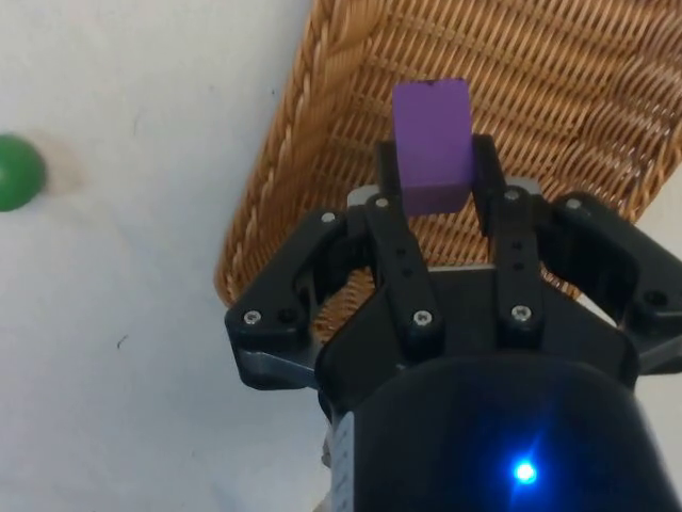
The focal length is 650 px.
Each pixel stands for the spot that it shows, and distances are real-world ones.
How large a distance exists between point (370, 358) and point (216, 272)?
239mm

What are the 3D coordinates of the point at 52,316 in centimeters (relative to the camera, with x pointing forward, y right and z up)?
(46.0, -20.4, -3.4)

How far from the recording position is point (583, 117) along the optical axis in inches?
14.24

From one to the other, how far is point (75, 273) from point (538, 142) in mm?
309

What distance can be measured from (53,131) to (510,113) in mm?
262

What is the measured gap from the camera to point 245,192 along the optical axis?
13.15 inches

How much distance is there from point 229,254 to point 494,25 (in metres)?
0.18

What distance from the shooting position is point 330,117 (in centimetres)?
35.1

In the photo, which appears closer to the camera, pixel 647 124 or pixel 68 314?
pixel 647 124

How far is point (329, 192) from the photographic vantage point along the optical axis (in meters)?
0.39

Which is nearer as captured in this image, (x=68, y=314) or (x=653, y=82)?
(x=653, y=82)

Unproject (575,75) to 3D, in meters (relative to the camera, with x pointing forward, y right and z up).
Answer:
(0.347, 0.124, 0.102)

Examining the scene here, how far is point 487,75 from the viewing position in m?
0.34

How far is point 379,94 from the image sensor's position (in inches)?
13.84

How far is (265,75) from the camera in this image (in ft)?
1.19

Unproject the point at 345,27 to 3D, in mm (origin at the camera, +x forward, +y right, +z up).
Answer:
(295, 1, 109)

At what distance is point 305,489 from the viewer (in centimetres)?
56.9

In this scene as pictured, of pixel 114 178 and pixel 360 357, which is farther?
pixel 114 178

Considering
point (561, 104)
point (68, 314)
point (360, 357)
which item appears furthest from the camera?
point (68, 314)

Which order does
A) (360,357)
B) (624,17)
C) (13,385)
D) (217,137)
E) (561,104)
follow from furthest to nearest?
(13,385) → (217,137) → (561,104) → (624,17) → (360,357)

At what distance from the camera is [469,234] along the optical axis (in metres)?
0.40

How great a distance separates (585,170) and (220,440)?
0.35 m

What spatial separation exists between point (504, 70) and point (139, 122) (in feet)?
0.68
